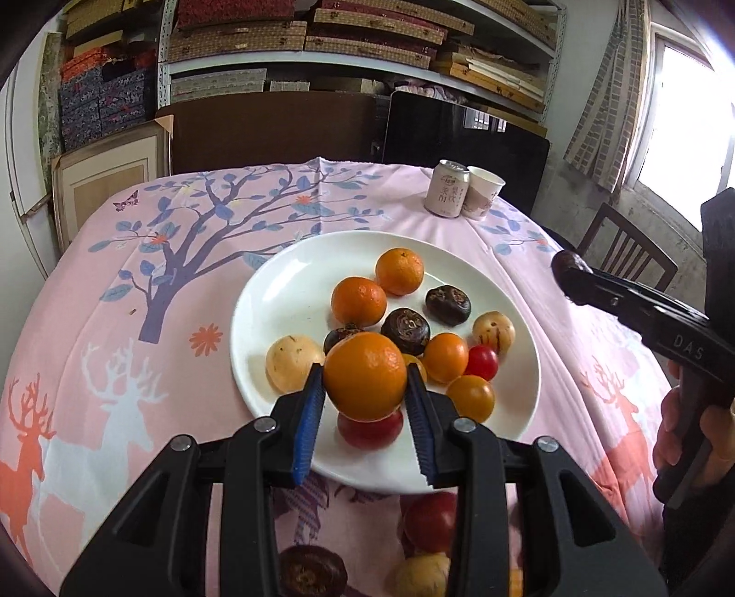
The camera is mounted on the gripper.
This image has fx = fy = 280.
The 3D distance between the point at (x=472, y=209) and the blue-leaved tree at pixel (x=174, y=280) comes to 0.473 m.
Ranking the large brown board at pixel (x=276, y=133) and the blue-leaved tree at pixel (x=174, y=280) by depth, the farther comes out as the large brown board.
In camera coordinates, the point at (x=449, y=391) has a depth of 0.183 m.
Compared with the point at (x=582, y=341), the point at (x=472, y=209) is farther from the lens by 0.186 m.
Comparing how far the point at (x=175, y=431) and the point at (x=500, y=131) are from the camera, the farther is the point at (x=500, y=131).
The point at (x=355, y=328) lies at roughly 0.220 m from the camera.
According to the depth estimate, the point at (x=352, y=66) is 0.881 m from the camera.
